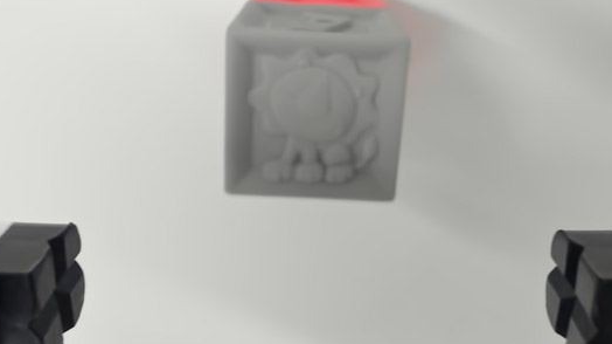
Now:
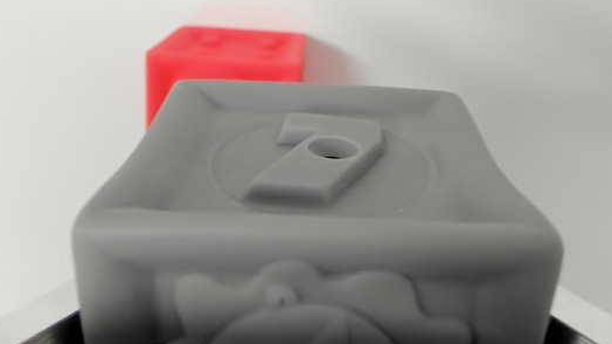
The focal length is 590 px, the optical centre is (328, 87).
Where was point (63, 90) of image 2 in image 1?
[151, 53]
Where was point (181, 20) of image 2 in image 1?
out of view
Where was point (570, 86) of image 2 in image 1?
out of view
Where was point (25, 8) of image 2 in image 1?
out of view
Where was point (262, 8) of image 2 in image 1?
out of view
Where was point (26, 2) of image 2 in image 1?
out of view
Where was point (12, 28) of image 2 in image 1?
out of view
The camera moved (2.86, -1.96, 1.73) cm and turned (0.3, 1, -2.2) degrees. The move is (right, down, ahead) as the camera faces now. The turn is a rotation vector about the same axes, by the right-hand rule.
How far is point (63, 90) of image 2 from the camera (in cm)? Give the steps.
In image 1: (151, 53)
Lens distortion: small
With the camera's turn undone = (151, 53) rotated by (-0.3, -1, 2.2) degrees = (141, 49)
Shift in x = 141 - 63 = 78 px
Pixels from centre = 141 - 328 = -187 px
Depth = (focal length * move right - pixels from centre * move ahead) / shift = (590 * 2.86 - (-187) * 1.73) / 78 = (1687.4 - (-323.51)) / 78 = 2010.91 / 78 = 25.8 cm
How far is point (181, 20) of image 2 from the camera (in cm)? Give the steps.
In image 1: out of view, so can't triangulate
Depth: about 25.6 cm
